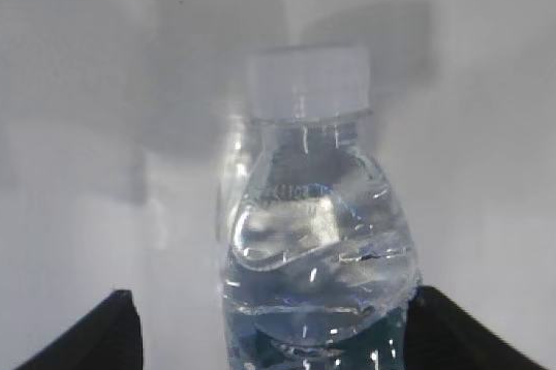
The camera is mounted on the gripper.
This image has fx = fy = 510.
> What's the hand-relative offset to the bottle seen at (316, 248) (inches)?
The bottle seen at (316, 248) is 0.5 inches to the right, 0.2 inches up and 0.6 inches forward.
